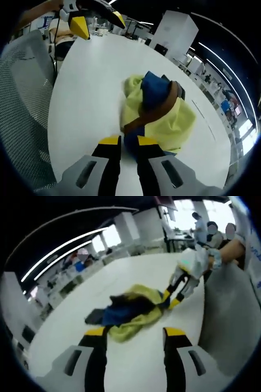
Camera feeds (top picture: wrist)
1. Tell me how far into the scene the garment seen at (159, 110) sits, measured from the camera. A rough figure will do.
~14cm
2. Work out whether the white table seen at (81, 81) or pixel (65, 122) is the more distant one.
the white table seen at (81, 81)
3. How far away does pixel (91, 151) sit from the point where this was shot? A rough figure will do.
~11cm
